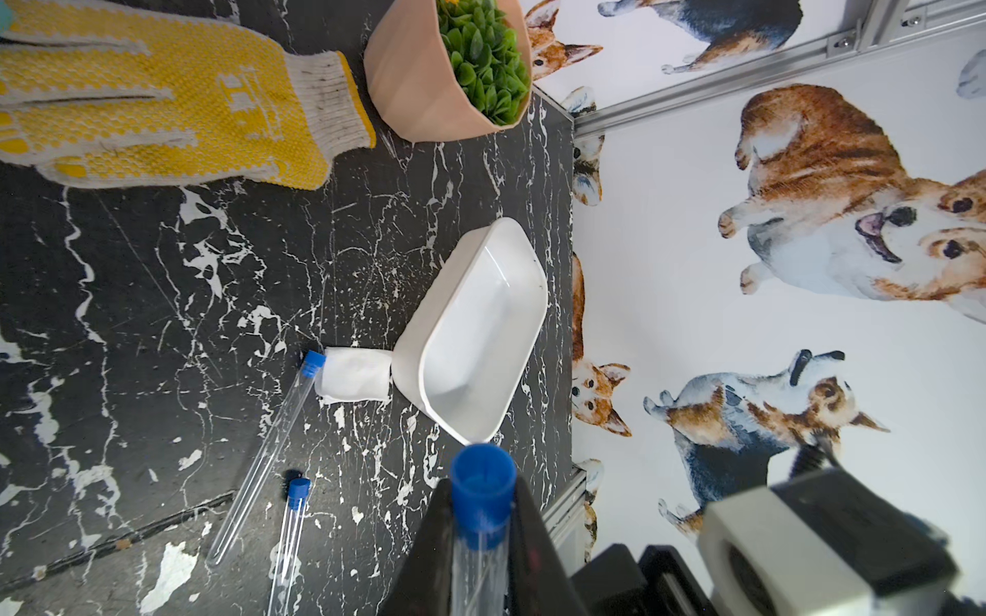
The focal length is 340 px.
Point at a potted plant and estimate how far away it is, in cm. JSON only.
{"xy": [429, 71], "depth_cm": 27.3}
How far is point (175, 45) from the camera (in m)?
0.228
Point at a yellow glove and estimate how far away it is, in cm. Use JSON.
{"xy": [141, 97], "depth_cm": 21.3}
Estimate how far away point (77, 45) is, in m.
0.195
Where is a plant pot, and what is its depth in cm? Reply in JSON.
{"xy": [422, 103], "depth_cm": 30.2}
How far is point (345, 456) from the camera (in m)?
0.341
